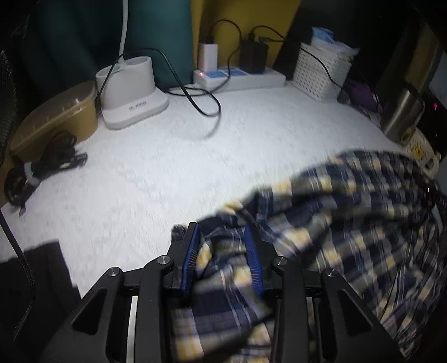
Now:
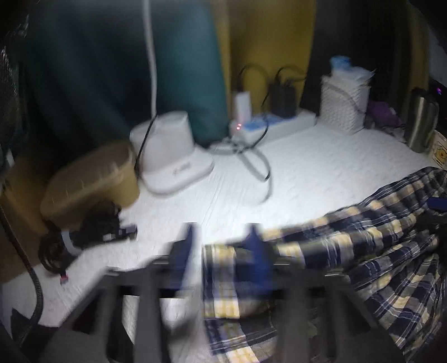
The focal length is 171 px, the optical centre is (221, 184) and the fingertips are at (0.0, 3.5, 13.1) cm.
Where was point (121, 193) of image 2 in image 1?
[79, 124]
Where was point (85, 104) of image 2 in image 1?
[62, 50]
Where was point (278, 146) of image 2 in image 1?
[237, 95]
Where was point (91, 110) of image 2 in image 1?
[66, 55]
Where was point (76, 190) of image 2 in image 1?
[41, 124]
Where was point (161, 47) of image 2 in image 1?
out of view
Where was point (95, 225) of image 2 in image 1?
[53, 155]
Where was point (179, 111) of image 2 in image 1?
[144, 56]
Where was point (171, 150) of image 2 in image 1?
[131, 89]
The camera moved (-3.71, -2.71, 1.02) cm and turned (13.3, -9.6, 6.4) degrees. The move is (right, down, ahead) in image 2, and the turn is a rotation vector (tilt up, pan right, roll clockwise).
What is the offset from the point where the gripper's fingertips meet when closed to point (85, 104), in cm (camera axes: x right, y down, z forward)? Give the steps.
Same point in image 1: (62, 50)
Lens distortion: too large to triangulate
Estimated depth ≈ 17.5 cm
Right of the camera ≈ -20.5 cm
Down from the camera ≈ -12.0 cm
Offset = (right, down, depth) − fingertips = (-20.5, -12.0, 17.5) − (0.0, 3.5, 13.1) = (-20.5, -15.5, 4.4) cm
If I closed now, would that point be between the fingertips? no
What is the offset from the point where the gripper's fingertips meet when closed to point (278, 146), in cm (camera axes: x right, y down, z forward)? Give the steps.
Same point in image 1: (237, 95)
Lens distortion: too large to triangulate
Estimated depth ≈ 27.7 cm
Right of the camera ≈ 9.7 cm
Down from the camera ≈ -6.5 cm
Offset = (right, down, depth) − fingertips = (9.7, -6.5, 27.7) − (0.0, 3.5, 13.1) = (9.7, -10.0, 14.6) cm
If I closed now, would that point be between the fingertips? no
